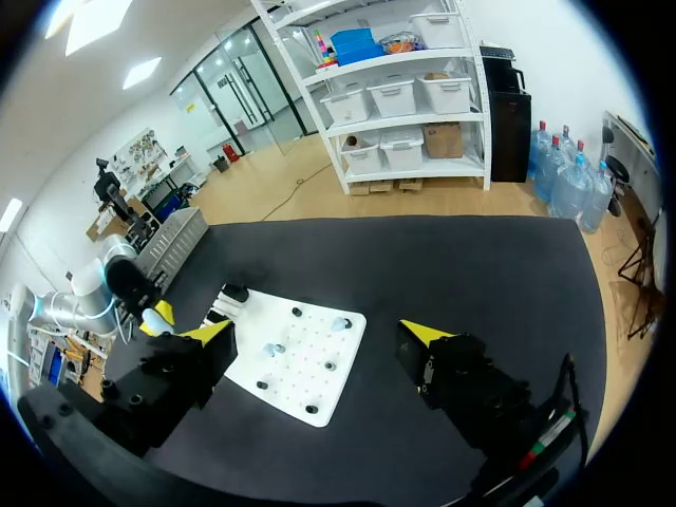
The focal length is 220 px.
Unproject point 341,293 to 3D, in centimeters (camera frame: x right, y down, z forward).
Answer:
(2.5, 6.8, 32.2)

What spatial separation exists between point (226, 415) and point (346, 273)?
0.30 meters

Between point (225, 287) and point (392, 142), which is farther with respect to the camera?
point (392, 142)

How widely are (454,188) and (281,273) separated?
1.52m

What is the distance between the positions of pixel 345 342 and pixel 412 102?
1.37 m

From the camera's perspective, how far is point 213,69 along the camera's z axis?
265.6 centimetres

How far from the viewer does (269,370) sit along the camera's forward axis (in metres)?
0.27

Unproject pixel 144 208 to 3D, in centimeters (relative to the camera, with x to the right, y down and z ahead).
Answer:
(-271.6, -57.1, 252.7)

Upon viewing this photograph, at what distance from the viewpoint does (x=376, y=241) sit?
14.28 inches

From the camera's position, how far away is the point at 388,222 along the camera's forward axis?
0.38 meters

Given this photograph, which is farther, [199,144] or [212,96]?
[199,144]

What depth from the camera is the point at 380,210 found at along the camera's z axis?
5.119 feet

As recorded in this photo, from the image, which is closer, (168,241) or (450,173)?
(168,241)

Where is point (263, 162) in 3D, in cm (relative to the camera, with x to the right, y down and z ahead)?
(-95.1, -132.0, 323.9)

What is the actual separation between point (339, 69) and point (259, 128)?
9.949 ft

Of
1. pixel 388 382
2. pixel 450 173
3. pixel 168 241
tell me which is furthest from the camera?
pixel 450 173

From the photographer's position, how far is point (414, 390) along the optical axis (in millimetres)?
195

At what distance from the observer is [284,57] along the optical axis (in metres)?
1.04

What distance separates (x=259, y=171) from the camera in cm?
302.3

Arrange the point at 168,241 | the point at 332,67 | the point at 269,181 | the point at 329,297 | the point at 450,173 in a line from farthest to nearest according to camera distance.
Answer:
the point at 269,181, the point at 450,173, the point at 332,67, the point at 168,241, the point at 329,297

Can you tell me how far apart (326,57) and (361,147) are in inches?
28.06

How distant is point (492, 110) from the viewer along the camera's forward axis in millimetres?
907

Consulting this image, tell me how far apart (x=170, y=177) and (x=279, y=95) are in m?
2.33
